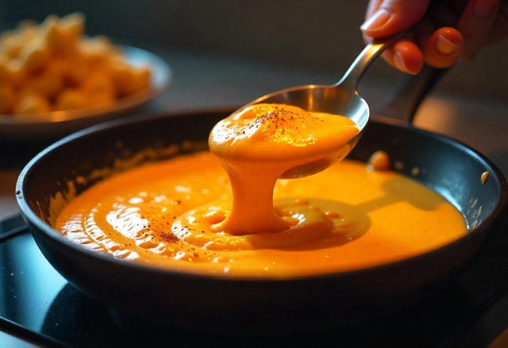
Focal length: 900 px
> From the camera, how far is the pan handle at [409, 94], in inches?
23.0 in
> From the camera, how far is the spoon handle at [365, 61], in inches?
20.7 in
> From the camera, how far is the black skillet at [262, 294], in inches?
15.0 in
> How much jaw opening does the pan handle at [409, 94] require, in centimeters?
2.1 cm
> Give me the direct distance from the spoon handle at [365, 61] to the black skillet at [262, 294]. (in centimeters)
19.6 cm
